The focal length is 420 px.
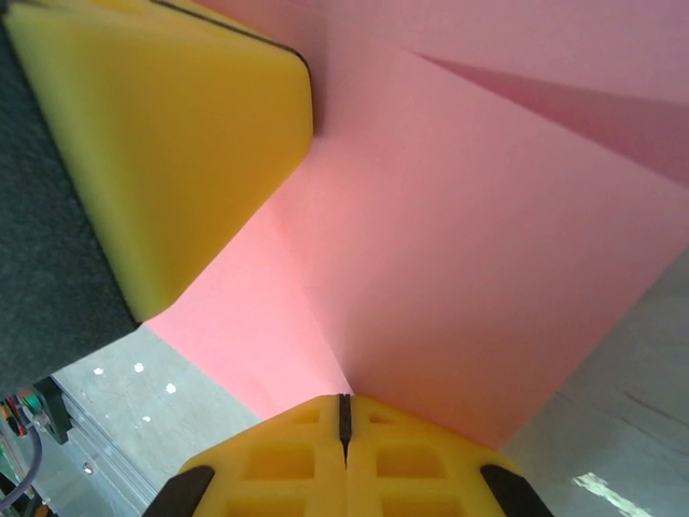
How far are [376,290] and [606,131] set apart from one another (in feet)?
0.144

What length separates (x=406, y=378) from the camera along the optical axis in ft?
0.274

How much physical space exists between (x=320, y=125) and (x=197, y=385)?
10.9cm

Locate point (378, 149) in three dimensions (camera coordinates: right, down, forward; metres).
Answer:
(0.006, -0.017, 0.066)

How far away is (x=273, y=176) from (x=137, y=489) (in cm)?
28.4

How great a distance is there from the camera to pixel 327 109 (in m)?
0.069

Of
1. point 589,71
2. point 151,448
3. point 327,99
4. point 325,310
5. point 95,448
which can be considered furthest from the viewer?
point 95,448

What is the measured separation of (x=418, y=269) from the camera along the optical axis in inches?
2.81

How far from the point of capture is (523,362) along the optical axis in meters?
0.067

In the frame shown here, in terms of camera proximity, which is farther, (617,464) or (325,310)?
(325,310)

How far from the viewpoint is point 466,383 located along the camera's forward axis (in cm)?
7.5

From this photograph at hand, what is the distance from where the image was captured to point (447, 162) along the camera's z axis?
61 mm

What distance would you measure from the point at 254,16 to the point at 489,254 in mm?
54

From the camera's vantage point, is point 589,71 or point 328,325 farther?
point 328,325

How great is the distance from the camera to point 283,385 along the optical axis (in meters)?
0.111

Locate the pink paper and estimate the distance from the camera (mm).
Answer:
(463, 217), 63 mm

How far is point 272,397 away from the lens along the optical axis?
0.117 metres

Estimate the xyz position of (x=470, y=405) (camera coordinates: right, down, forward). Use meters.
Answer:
(0.024, 0.026, 0.077)
